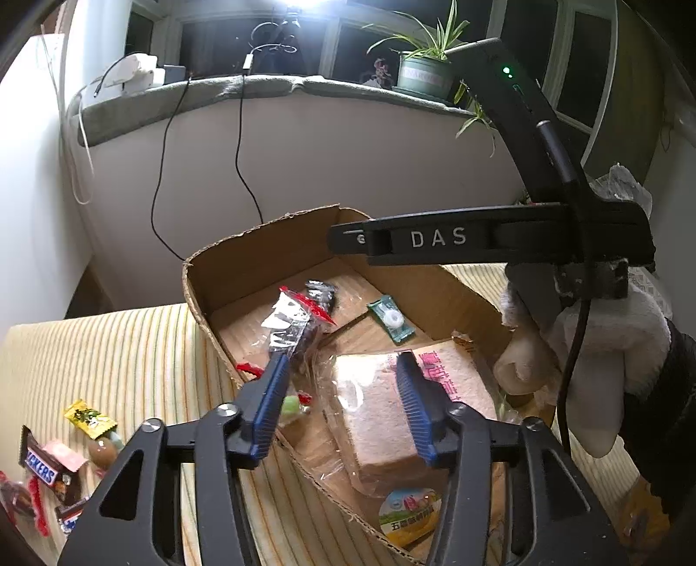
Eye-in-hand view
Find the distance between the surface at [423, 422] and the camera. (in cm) Depth: 8 cm.
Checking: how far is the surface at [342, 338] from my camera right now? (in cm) That's 22 cm.
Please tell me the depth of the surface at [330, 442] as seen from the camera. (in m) Roughly 0.16 m.
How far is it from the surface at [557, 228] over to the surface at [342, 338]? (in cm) Around 18 cm, point to point.
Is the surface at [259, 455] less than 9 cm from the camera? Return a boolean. True
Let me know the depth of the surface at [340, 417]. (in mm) Close to 144 mm.
